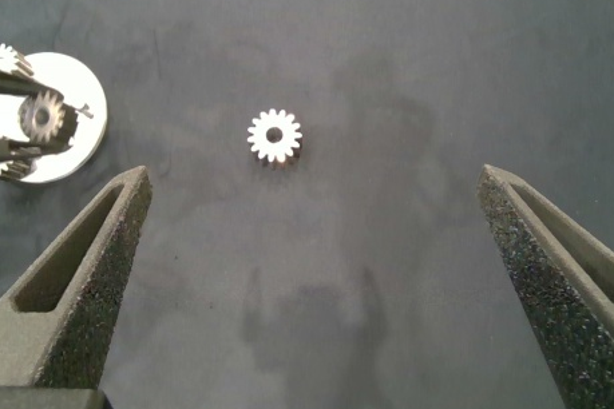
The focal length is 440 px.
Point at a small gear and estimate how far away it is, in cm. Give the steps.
Pixel: (274, 138)
Opposite edges: (274, 110), (274, 165)
Size in the image = 165 − 110 = 55 px
True size ≈ 5.1 cm
Depth = focal length × true size / size in the image = 440 × 5.1 / 55 = 40.8 cm
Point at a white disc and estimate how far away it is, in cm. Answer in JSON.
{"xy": [60, 71], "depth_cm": 44.9}
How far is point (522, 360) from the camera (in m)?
0.383
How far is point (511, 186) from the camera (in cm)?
11.3
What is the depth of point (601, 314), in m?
0.076
